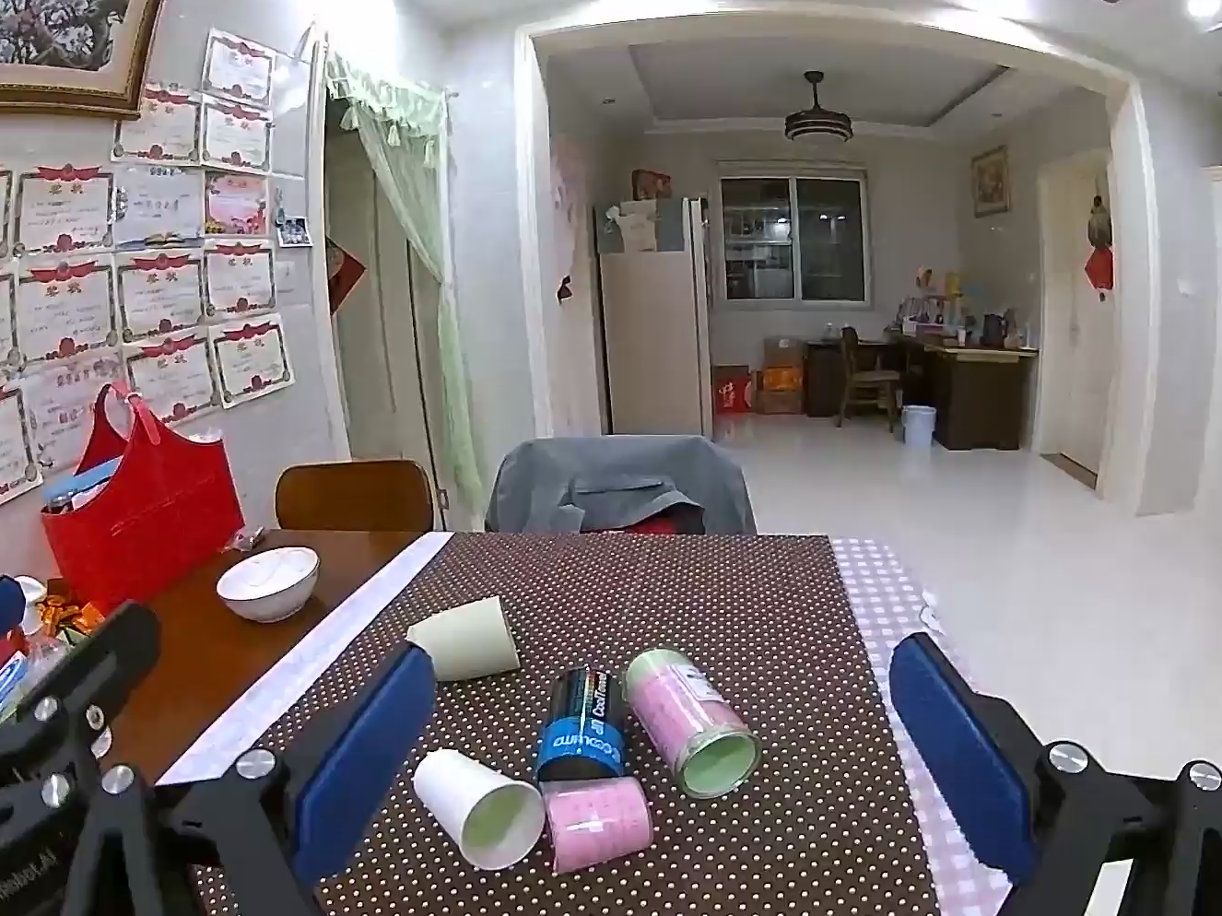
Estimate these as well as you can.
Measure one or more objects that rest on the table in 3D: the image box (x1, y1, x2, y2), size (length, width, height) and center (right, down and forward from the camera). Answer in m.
1. pink tape roll: [542, 778, 652, 874], [0.067, 0.047, 0.059], [-0.012, 0.251, 0.323] m

